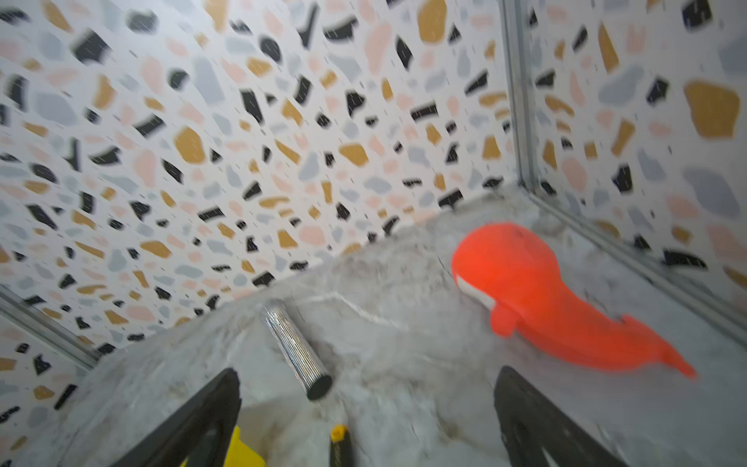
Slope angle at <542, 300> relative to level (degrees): 20 degrees
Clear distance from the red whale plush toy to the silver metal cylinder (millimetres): 201 millimetres
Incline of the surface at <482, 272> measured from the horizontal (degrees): 45 degrees
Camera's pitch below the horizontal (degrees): 30 degrees
